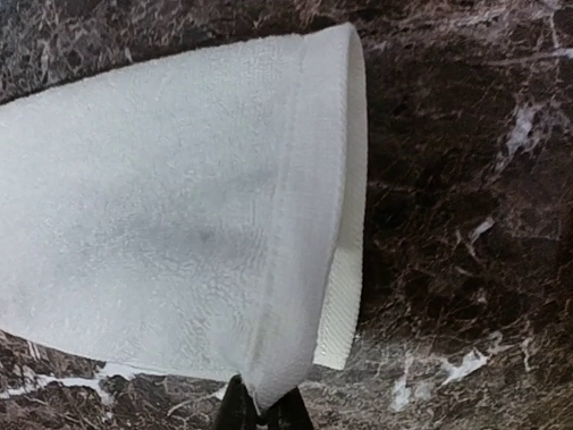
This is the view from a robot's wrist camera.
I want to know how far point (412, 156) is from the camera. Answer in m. 0.130 m.
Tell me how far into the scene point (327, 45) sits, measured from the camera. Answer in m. 0.122 m.
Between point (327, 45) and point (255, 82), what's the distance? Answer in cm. 2.9 cm.
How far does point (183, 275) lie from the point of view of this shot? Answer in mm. 156 mm.
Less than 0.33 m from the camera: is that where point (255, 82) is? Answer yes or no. Yes.
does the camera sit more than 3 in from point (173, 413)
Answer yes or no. Yes.
